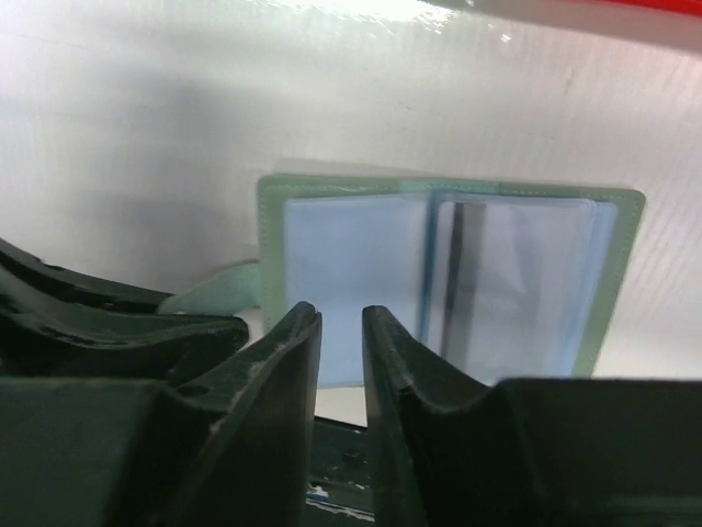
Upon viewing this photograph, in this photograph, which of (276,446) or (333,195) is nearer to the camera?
(276,446)

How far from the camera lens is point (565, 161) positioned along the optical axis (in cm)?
17.3

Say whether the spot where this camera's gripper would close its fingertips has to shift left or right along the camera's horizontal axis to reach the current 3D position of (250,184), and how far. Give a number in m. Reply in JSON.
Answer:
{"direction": "left", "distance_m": 0.041}

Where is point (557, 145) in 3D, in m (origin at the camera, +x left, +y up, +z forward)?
(-0.084, 0.046, 0.171)

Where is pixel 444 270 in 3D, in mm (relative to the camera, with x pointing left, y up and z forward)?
(-42, -5, 189)

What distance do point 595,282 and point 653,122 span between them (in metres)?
0.069

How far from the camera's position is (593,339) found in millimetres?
203

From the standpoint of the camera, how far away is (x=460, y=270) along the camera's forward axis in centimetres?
18.8

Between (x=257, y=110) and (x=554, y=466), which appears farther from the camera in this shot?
(x=257, y=110)

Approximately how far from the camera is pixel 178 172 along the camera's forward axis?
194 mm

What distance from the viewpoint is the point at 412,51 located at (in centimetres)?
16.4

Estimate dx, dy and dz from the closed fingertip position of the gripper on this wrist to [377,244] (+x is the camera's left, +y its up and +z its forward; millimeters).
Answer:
(-15, 26, 38)

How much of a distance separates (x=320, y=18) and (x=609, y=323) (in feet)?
0.600

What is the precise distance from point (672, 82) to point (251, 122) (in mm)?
163

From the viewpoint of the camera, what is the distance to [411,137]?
17.7 cm

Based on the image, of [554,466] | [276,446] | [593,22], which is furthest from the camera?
[593,22]

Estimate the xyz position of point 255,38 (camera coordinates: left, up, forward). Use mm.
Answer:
(37, 87, 169)

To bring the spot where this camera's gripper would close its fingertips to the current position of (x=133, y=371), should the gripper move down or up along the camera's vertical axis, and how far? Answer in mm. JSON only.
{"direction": "down", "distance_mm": 19}

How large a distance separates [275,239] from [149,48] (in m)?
0.094

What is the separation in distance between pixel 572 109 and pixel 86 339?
18.8 cm

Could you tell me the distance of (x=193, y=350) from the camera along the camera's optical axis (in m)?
0.166

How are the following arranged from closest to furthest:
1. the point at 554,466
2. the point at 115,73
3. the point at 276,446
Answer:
the point at 554,466
the point at 276,446
the point at 115,73

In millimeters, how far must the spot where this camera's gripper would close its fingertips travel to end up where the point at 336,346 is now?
61

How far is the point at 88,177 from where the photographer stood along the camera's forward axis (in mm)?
200

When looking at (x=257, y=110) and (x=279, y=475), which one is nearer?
(x=279, y=475)

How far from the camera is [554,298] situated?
7.53 inches

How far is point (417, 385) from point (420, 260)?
0.116m
